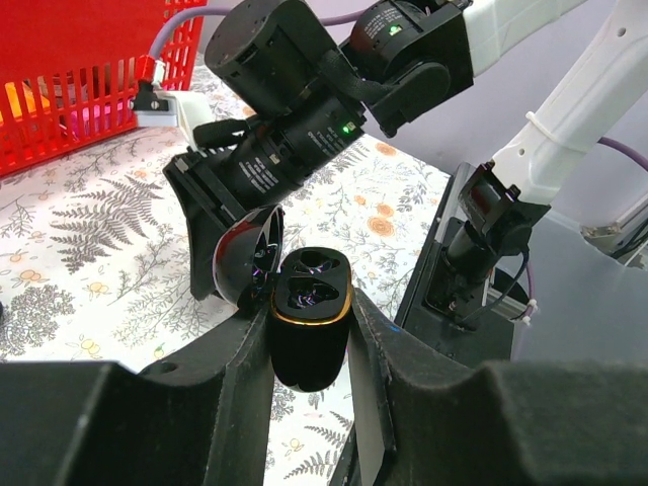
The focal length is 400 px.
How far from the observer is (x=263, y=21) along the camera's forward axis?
0.225 meters

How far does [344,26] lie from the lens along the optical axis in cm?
68.3

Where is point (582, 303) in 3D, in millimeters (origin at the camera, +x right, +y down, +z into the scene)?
(381, 81, 561)

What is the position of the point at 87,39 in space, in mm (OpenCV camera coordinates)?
(-236, -213, 405)

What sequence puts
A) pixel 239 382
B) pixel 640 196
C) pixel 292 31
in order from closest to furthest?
pixel 239 382, pixel 292 31, pixel 640 196

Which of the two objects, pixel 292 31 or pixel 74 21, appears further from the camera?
pixel 74 21

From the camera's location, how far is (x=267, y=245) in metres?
0.118

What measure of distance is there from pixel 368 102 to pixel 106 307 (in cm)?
29.0

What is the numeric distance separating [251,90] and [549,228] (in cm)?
62.3

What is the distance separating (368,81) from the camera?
0.839 feet

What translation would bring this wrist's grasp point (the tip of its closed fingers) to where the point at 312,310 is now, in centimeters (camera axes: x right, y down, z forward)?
(0.0, 0.0, -3.9)

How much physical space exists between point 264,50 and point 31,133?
13.11 inches

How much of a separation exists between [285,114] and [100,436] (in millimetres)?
276

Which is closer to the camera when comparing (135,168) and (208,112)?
(208,112)

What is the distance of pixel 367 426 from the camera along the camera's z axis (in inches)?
3.09

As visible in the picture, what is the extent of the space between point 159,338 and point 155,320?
2.0cm

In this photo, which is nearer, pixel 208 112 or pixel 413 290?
pixel 208 112

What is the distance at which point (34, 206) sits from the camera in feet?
1.370

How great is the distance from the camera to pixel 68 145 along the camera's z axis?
0.471 metres

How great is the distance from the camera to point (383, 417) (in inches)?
2.45

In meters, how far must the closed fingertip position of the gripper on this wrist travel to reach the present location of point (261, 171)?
0.169

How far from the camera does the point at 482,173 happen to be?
1.445 feet

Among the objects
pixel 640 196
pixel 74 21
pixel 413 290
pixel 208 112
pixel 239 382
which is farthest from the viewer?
pixel 640 196

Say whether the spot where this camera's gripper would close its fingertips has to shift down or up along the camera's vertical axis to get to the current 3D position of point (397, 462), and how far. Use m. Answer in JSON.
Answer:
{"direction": "down", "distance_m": 0.016}

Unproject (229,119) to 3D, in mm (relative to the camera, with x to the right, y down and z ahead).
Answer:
(-68, -99, 310)

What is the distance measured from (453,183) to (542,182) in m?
0.301

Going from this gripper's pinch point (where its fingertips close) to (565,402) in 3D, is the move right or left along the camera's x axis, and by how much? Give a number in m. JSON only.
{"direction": "right", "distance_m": 0.022}
